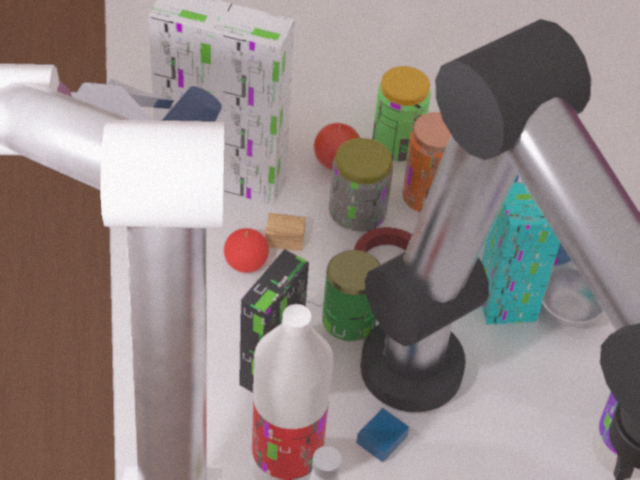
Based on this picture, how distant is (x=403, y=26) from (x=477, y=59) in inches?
38.07

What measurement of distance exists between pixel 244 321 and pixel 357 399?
0.681 ft

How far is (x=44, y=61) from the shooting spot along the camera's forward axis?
335.4cm

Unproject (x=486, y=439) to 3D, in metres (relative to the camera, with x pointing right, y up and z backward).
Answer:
(0.212, -0.254, -1.759)

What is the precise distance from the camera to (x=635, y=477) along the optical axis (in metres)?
1.734

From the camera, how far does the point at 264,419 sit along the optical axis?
1.580 metres

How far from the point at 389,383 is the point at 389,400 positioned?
0.023 metres

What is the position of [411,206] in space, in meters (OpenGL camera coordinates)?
(0.132, 0.048, -1.993)

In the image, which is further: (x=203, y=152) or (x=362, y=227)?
(x=362, y=227)

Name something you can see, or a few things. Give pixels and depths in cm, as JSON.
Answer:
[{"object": "bowl", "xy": [570, 299], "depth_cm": 190.7}, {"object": "can", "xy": [348, 296], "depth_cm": 176.7}]

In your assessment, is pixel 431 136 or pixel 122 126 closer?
pixel 122 126

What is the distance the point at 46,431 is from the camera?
105.98 inches

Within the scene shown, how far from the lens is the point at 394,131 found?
79.04 inches

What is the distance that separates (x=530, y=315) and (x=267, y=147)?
16.77 inches

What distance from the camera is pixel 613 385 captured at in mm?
1321

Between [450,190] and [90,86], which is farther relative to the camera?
[90,86]

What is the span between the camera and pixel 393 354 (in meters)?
1.752

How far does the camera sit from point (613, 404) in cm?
166.9
